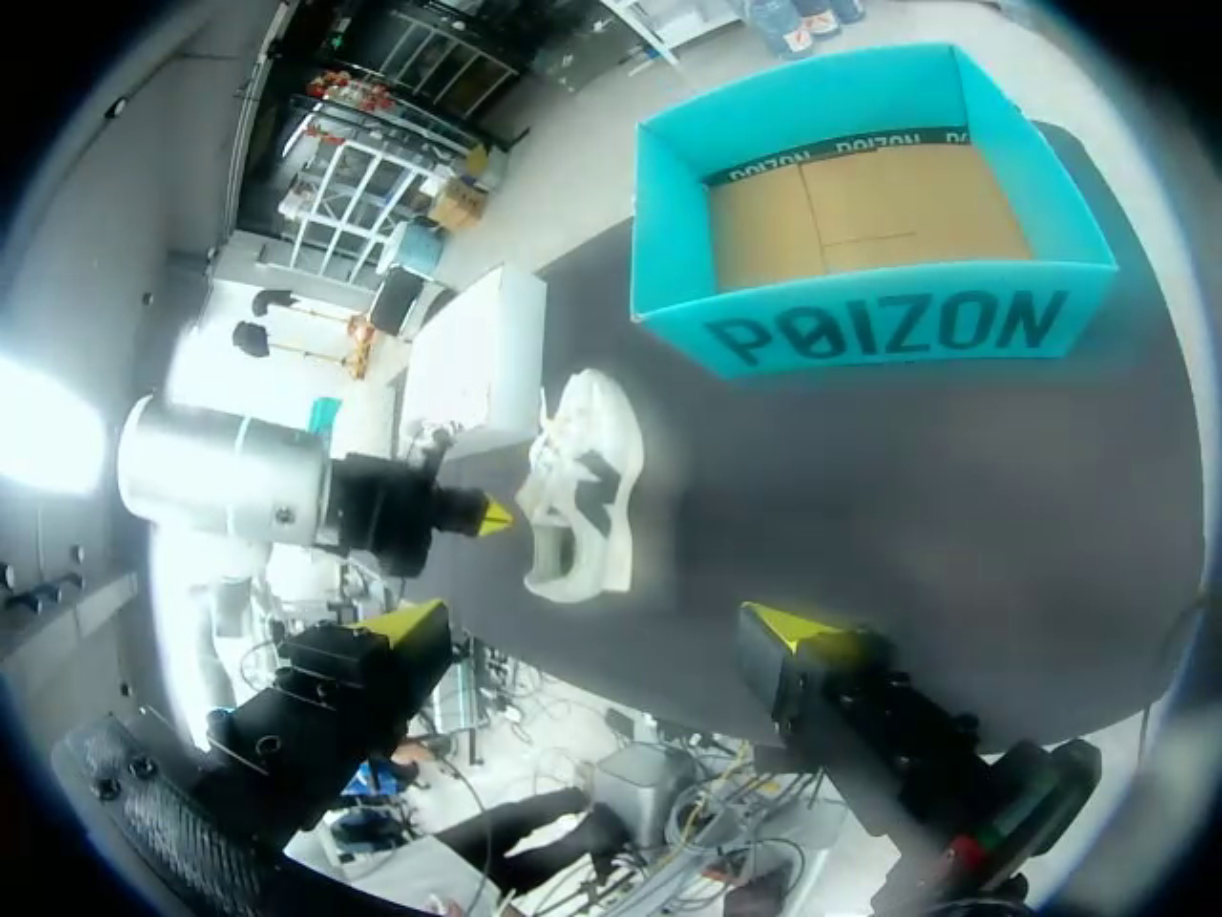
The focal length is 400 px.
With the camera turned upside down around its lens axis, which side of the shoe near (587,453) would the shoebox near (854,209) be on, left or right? left
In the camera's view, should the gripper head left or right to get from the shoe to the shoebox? right
